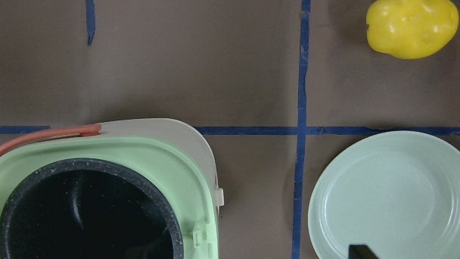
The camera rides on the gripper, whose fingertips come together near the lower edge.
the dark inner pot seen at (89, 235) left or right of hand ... Left
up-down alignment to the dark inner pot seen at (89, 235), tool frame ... Down by 0.073 m
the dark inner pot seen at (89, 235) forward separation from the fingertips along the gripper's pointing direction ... 0.205 m
